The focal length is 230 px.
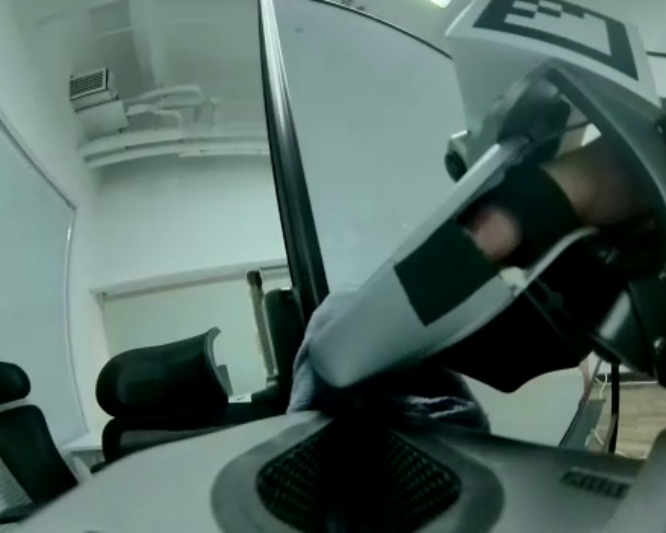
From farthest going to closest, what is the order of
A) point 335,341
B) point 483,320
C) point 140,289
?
1. point 140,289
2. point 335,341
3. point 483,320

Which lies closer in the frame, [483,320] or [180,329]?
[483,320]

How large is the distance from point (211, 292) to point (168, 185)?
1027mm

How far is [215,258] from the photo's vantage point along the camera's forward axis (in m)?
1.842

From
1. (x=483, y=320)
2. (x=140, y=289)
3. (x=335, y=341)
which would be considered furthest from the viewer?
(x=140, y=289)

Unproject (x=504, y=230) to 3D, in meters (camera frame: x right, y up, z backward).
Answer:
(0.063, 0.015, -0.073)

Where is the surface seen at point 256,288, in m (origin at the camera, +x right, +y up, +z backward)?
(-0.682, -0.186, -1.994)

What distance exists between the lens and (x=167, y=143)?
5.125ft

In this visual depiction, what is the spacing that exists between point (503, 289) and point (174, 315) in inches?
83.43

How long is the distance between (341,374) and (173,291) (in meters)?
2.065

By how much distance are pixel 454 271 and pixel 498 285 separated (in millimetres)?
16

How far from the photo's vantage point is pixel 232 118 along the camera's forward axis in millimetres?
1771

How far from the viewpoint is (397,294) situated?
8.3 cm

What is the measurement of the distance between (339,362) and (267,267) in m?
2.017

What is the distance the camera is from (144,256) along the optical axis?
1.601m

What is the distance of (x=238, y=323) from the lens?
184.8 cm

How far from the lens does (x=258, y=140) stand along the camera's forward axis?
1.875m

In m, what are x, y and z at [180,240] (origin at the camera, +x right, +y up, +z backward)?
(-1.261, 0.247, -1.749)

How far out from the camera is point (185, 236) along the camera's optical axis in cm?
177.0

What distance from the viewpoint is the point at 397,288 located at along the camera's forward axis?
0.273ft

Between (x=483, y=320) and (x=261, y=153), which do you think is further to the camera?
(x=261, y=153)

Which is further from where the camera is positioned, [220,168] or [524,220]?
[220,168]

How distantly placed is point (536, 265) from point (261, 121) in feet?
7.682
